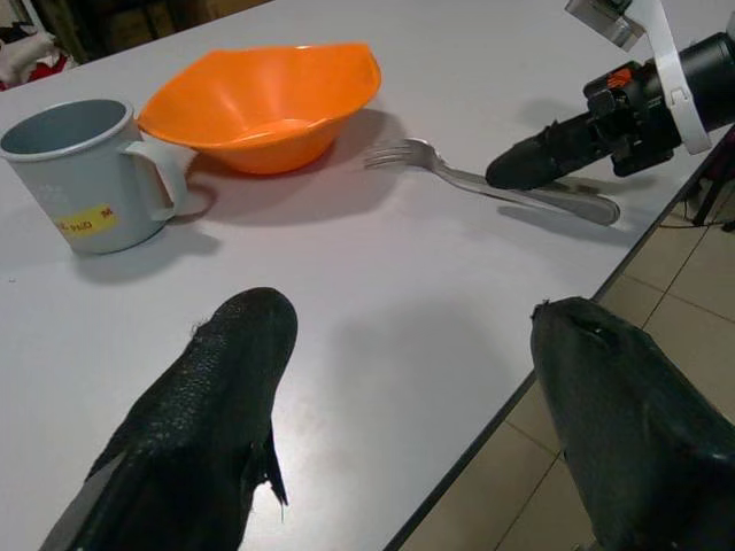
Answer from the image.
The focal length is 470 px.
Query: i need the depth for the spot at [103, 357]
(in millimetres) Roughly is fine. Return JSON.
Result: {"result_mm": 251}
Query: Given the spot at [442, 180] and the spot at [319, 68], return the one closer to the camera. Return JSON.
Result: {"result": "spot at [442, 180]"}
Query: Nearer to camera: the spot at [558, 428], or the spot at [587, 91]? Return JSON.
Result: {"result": "spot at [558, 428]"}
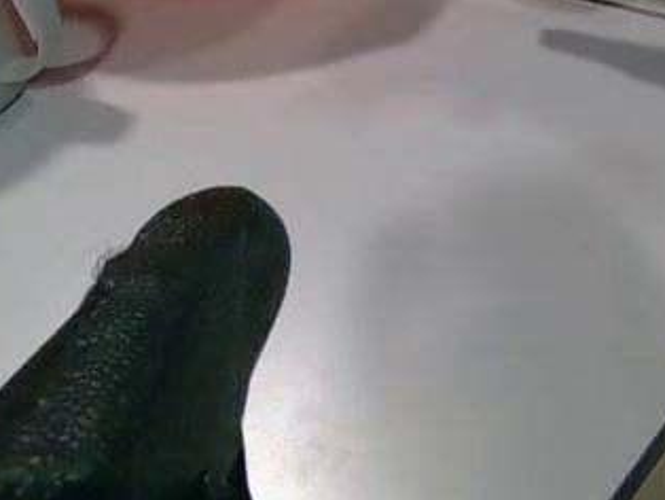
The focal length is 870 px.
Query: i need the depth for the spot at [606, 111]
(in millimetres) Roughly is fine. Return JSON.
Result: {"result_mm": 270}
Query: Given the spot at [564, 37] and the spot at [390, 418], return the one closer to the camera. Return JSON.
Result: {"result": "spot at [390, 418]"}
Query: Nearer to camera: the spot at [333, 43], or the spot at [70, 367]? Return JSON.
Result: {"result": "spot at [70, 367]"}
